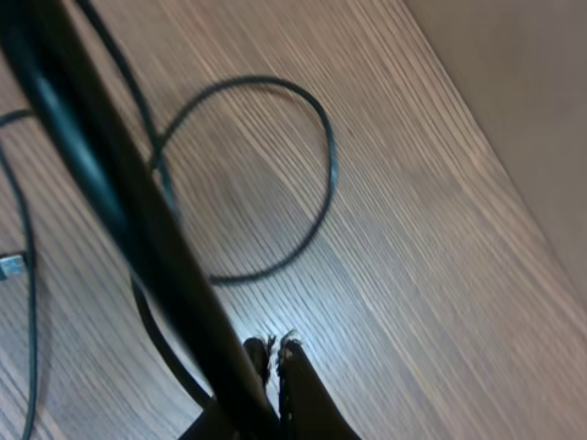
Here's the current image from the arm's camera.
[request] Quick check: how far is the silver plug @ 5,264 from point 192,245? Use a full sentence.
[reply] From the silver plug @ 5,264 to point 192,245 it is 11.3 centimetres.
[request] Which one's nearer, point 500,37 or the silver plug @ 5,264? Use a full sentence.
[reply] The nearer to the camera, of point 500,37 and the silver plug @ 5,264, is the silver plug @ 5,264.
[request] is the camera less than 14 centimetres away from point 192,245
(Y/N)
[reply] N.
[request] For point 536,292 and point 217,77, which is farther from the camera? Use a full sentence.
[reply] In this photo, of point 536,292 and point 217,77, the more distant one is point 536,292.
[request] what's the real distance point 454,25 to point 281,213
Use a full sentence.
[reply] The vector from point 454,25 to point 281,213 has a length of 19.1 centimetres.
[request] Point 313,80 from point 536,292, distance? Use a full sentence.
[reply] distance from point 313,80 to point 536,292 is roughly 25.8 centimetres
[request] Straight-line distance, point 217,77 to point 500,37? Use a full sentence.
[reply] Going straight from point 217,77 to point 500,37 covers 19.9 centimetres.
